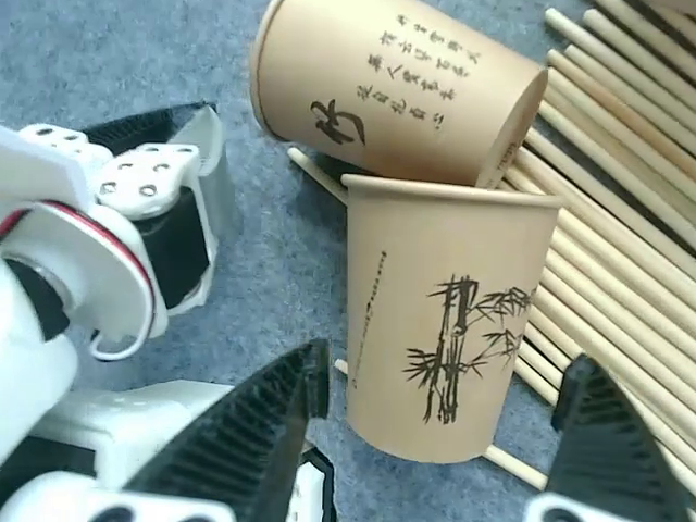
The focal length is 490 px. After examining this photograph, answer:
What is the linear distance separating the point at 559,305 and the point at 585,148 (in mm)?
61

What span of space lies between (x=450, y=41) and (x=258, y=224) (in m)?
0.124

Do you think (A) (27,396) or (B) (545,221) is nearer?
(A) (27,396)

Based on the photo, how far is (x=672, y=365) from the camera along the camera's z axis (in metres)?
0.172

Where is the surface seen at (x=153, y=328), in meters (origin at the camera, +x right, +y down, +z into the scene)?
(-0.059, 0.019, 0.140)

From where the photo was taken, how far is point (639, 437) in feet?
0.290

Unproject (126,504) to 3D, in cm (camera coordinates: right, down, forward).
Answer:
(-3.3, 3.5, 7.0)

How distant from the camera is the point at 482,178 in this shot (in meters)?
0.159

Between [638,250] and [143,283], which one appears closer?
[143,283]

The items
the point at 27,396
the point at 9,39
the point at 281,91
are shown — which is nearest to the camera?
the point at 27,396

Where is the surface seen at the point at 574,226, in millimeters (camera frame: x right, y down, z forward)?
(81, -13, 185)

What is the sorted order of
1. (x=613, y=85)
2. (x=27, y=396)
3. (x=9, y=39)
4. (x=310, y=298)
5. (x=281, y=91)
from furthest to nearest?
(x=9, y=39)
(x=310, y=298)
(x=613, y=85)
(x=281, y=91)
(x=27, y=396)

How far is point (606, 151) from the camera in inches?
7.32

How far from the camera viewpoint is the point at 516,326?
0.483 feet

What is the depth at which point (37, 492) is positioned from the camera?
11.5cm

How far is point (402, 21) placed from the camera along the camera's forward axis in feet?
0.510

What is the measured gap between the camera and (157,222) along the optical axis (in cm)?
13.5

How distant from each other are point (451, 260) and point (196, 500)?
84mm

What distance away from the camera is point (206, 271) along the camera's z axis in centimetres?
16.3

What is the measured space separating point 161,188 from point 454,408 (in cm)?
10.4

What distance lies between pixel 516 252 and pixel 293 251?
11.8 centimetres

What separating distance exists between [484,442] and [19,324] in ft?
0.435

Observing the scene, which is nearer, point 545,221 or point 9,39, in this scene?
point 545,221
